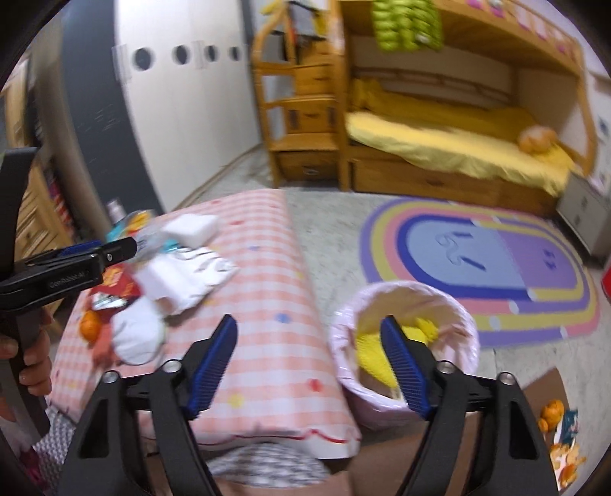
Which one is closer to the lens, pixel x=288, y=128 or pixel x=276, y=435, in this image?

Pixel x=276, y=435.

Which one is closer to the lens, pixel x=354, y=85 or pixel x=330, y=216, in this image?

Pixel x=330, y=216.

Which one is closer to the lens, pixel x=391, y=212 or pixel x=253, y=161, in this image?

Pixel x=391, y=212.

Depth estimate for pixel x=455, y=90, please.

About 1.62 m.

How far is it from pixel x=276, y=435 over to pixel x=330, y=216?

About 1.07 m.

